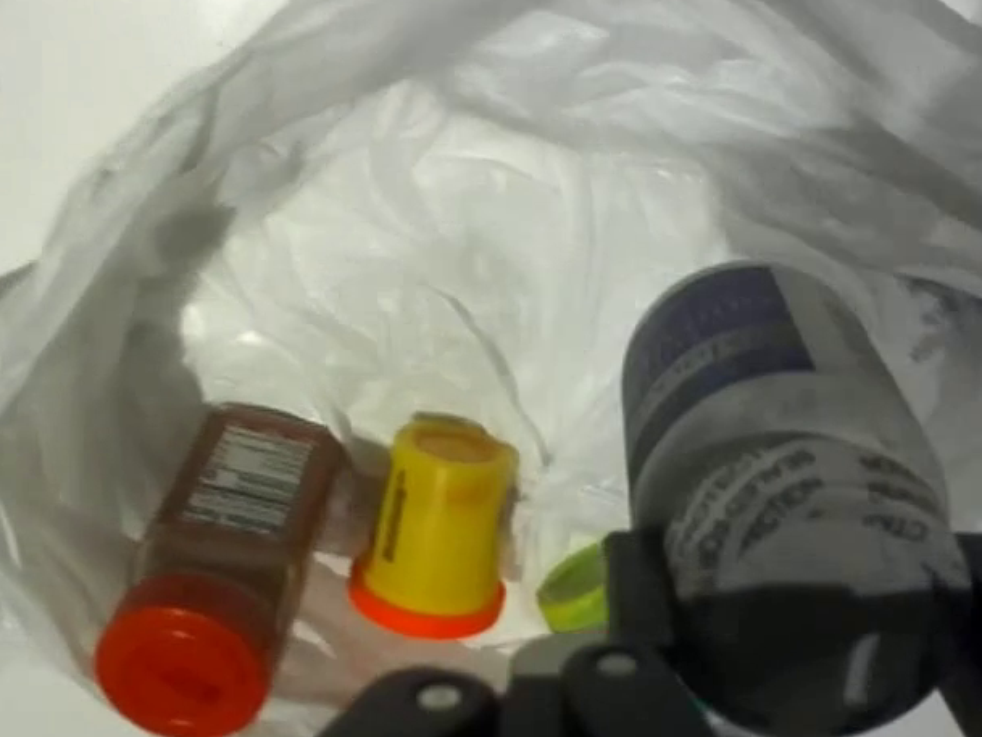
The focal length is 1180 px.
the yellow cup, width
A: 0.7 in
B: 1.1 in
C: 1.7 in

C

Guess the length of the yellow cup.
A: 2.8 in
B: 1.6 in

A

Who is nearer to the camera, the yellow cup or the white bottle?
A: the white bottle
B: the yellow cup

A

